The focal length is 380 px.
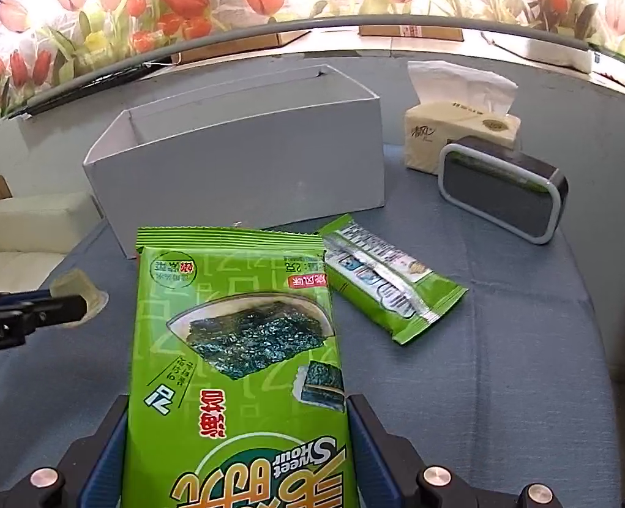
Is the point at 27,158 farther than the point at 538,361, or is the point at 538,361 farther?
the point at 27,158

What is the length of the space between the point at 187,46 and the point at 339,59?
0.830 feet

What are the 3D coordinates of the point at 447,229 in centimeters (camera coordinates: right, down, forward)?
(13.6, -2.7, 36.1)

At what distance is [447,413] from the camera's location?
0.701 ft

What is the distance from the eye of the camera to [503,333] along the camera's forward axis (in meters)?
0.256

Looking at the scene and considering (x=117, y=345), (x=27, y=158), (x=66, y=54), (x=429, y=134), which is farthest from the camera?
(x=27, y=158)

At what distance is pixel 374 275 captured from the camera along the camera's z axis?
0.293 metres

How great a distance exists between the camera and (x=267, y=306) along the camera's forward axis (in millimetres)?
127

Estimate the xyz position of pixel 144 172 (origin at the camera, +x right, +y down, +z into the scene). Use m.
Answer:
(-0.152, -0.079, 0.320)

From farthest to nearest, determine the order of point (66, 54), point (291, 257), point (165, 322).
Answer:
point (66, 54) > point (291, 257) > point (165, 322)

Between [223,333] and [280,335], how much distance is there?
0.061 ft

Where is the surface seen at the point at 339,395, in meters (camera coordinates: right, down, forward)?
(0.009, 0.043, 0.110)

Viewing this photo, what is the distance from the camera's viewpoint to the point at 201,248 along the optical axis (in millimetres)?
140

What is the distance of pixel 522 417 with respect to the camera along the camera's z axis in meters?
0.202

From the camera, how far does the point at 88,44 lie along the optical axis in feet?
1.812

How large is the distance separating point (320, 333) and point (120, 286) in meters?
0.287

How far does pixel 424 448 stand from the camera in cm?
19.7

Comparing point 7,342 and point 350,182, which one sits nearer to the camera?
point 7,342

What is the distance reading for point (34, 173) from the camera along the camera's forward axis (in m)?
0.858

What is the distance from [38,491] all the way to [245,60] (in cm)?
66.9

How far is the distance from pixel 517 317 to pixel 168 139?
32.9 centimetres

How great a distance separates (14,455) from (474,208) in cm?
48.4

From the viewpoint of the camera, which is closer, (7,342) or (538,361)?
(7,342)
